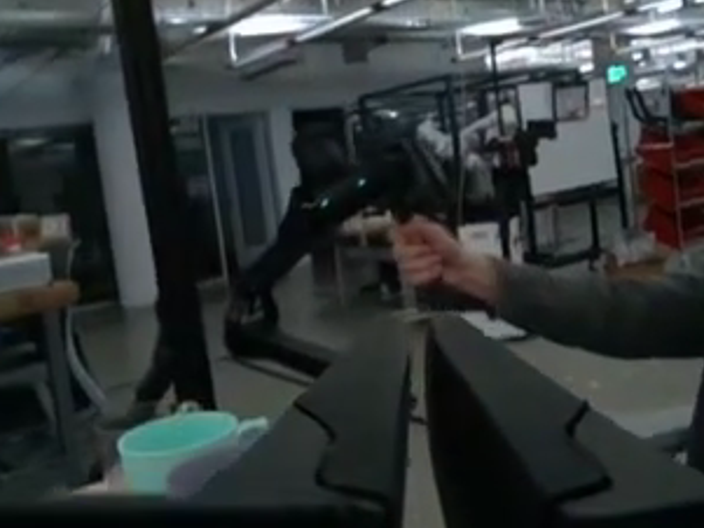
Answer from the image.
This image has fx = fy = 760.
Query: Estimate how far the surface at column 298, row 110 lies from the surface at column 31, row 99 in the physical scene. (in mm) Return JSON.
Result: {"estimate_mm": 1837}
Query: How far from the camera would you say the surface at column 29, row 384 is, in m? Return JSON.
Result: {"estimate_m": 3.179}
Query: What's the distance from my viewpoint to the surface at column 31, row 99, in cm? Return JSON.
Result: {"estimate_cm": 517.0}
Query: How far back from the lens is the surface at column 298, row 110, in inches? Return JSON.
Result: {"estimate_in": 207.0}
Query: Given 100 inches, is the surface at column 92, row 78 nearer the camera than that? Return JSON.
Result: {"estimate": false}
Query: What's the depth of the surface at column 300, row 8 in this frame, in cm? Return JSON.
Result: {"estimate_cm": 525.7}
